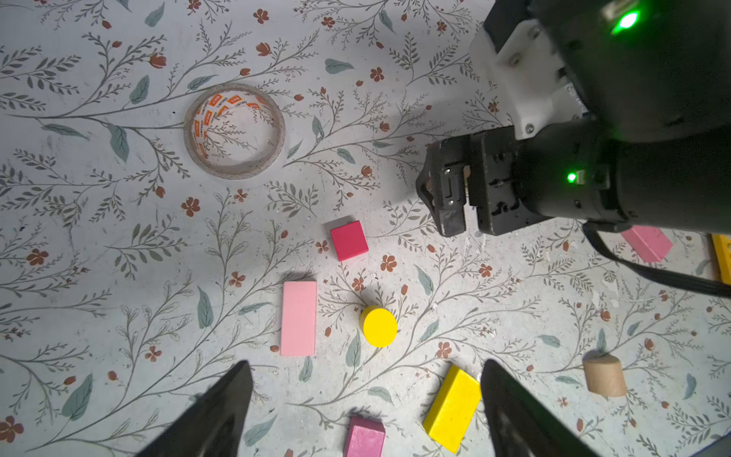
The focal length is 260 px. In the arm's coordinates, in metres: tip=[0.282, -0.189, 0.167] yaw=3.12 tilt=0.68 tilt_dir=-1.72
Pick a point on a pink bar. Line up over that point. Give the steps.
Pink bar: pixel (300, 291)
Where the gripper would land: (345, 322)
Gap right in the picture ~ -0.042 m
Gap up in the picture ~ 0.028 m
Picture right, in the arm's axes = (cos(yaw), sin(yaw)) = (cos(3.12), sin(3.12)) = (-1.000, 0.022)
Picture up, in the arm's axes = (-sin(yaw), cos(yaw)) = (-0.022, -1.000)
Move = gap right * picture right + gap up * picture up = -0.042 * (-1.000, 0.022) + 0.028 * (-0.022, -1.000) = (0.041, -0.029) m
Target = tip + move = (0.282, -0.189) + (0.041, -0.029) = (0.323, -0.218) m
Distance to move = sqrt(0.041**2 + (-0.029)**2) = 0.050 m
Already lined up (within 0.02 m)? 0.050 >= 0.02, so no
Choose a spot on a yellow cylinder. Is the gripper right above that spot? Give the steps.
Yellow cylinder: pixel (379, 326)
Where the gripper would land: (345, 322)
Gap right in the picture ~ 0.028 m
Gap up in the picture ~ 0.001 m
Picture right, in the arm's axes = (cos(yaw), sin(yaw)) = (cos(3.12), sin(3.12)) = (-1.000, 0.022)
Picture up, in the arm's axes = (-sin(yaw), cos(yaw)) = (-0.022, -1.000)
Move = gap right * picture right + gap up * picture up = 0.028 * (-1.000, 0.022) + 0.001 * (-0.022, -1.000) = (-0.028, 0.000) m
Target = tip + move = (0.282, -0.189) + (-0.028, 0.000) = (0.254, -0.189) m
Distance to move = sqrt((-0.028)**2 + 0.000**2) = 0.028 m
Lined up (within 0.02 m)? 0.028 >= 0.02, so no
